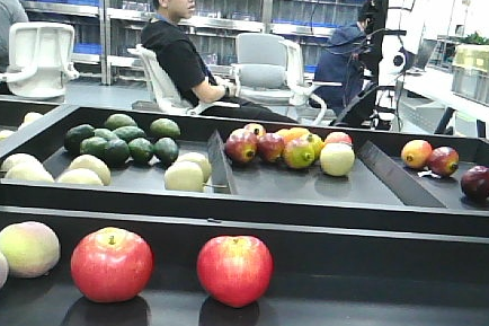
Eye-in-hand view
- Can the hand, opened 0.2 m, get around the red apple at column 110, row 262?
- Yes.
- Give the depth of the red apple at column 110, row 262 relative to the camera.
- 26.7 in.
